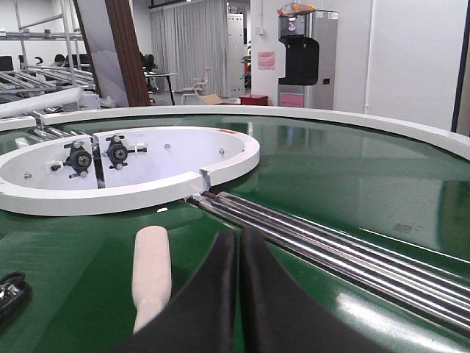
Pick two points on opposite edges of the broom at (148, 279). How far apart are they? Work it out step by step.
Real span ≈ 3.8 cm
Opposite edges: (131, 279), (172, 279)
Apparent span = 172 - 131 = 41 px
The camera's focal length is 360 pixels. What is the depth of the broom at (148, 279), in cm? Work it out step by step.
Distance from the camera = focal length × real span / apparent span = 360 × 3.8 / 41 = 33.4 cm
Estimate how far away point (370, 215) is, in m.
0.592
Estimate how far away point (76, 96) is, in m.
1.864
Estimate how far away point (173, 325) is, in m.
0.072
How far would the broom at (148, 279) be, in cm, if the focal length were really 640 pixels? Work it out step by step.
Distance from the camera = focal length × real span / apparent span = 640 × 3.8 / 41 = 59.3 cm
